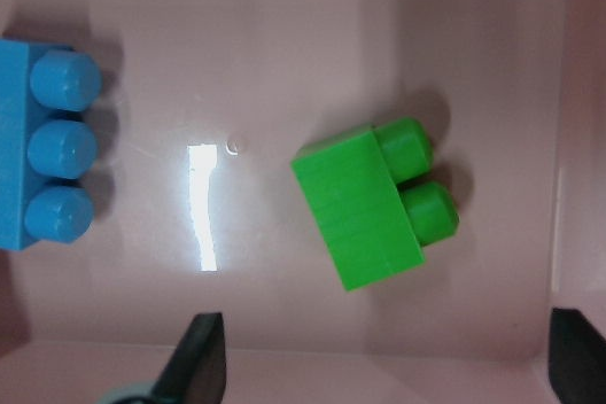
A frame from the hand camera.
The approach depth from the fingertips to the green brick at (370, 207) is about 7 centimeters.
